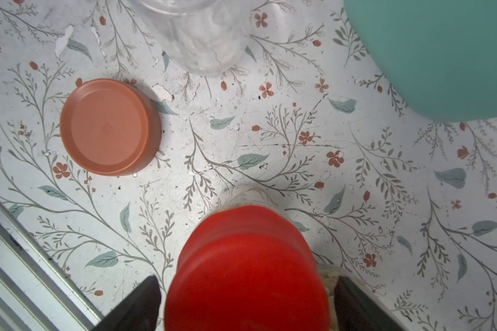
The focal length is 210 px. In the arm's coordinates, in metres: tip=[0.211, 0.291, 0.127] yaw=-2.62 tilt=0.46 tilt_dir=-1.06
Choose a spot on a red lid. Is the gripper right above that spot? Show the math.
Red lid: at (242, 278)
Going straight down, the gripper lands at: (248, 289)
Offset right in the image ≈ -0.003 m
Offset up in the image ≈ 0.015 m
Image right, in the arm's axes = (cos(yaw), sin(yaw)) = (cos(-2.62), sin(-2.62)) = (-0.867, -0.498)
Image up, in the arm's axes = (-sin(yaw), cos(yaw)) = (0.498, -0.867)
Move = offset right · image right + offset up · image up = -0.003 · (-0.867, -0.498) + 0.015 · (0.498, -0.867) = (0.010, -0.012) m
Goal = tip + move = (0.211, 0.291) + (0.010, -0.012) = (0.221, 0.279) m
Length of the move = √(0.010² + (-0.012)²) = 0.016 m
Lined up (within 0.02 m)? 0.016 < 0.02, so yes
